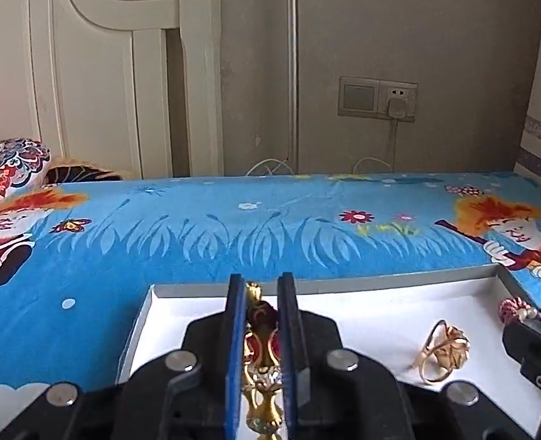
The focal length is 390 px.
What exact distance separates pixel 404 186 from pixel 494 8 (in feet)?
1.75

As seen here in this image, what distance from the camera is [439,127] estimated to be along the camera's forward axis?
80.3cm

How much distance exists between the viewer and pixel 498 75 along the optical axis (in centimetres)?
72.3

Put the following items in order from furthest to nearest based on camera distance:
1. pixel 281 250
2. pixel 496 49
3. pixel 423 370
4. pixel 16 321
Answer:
pixel 496 49, pixel 281 250, pixel 16 321, pixel 423 370

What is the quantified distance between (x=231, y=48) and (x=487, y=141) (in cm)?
62.8

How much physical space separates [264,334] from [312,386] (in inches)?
1.89

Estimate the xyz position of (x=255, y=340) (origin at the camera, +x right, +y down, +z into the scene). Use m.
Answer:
(-0.005, 0.039, 0.121)

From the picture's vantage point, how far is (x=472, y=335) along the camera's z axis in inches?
10.30

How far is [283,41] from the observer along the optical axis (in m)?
0.77

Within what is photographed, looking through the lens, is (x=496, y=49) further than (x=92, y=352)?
Yes

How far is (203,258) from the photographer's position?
36.5 centimetres

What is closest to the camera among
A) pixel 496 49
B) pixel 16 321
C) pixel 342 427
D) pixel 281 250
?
pixel 342 427

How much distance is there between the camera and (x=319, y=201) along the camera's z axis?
1.558 ft

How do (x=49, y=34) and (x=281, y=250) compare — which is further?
(x=49, y=34)

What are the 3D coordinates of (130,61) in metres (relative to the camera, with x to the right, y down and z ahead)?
(-0.319, -0.357, 0.786)

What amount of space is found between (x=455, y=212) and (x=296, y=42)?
0.45 metres

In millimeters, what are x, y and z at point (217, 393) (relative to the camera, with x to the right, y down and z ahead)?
(-10, 34, 71)

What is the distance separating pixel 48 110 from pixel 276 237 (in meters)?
0.81

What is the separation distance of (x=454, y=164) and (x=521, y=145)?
0.794 ft

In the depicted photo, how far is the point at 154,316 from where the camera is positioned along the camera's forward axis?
0.27 meters

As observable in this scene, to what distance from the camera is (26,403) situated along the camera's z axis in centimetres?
20.0

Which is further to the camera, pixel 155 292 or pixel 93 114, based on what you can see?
pixel 93 114

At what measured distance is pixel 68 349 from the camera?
25.1 centimetres
